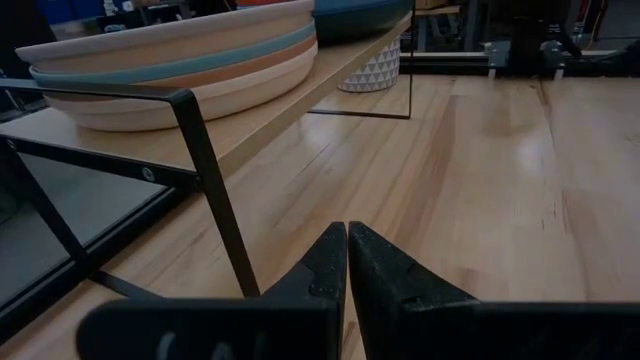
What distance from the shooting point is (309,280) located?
66 millimetres

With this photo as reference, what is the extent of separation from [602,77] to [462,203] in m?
0.474

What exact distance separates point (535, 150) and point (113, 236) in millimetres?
484

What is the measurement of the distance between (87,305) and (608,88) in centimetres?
75.9

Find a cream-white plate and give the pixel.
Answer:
(203, 100)

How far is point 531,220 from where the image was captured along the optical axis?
29.8 centimetres

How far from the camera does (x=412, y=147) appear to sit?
1.429 feet

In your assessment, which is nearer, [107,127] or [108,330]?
[108,330]

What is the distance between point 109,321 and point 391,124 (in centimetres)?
49.9

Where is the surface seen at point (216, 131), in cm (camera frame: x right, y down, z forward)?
(-5.6, -2.7, 17.0)

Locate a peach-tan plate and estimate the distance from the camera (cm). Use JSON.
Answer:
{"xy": [235, 72], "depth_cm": 16.7}

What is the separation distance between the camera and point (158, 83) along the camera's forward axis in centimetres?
15.6

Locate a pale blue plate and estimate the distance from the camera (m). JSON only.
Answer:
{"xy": [200, 61], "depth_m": 0.156}

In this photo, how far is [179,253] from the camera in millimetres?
314

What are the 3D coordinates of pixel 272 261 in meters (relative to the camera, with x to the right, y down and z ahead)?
(-0.045, 0.071, 0.294)

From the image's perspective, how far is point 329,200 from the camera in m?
0.361

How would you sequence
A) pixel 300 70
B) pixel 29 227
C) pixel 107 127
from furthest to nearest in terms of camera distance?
1. pixel 29 227
2. pixel 300 70
3. pixel 107 127

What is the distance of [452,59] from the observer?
706mm

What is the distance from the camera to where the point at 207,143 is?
0.437 ft
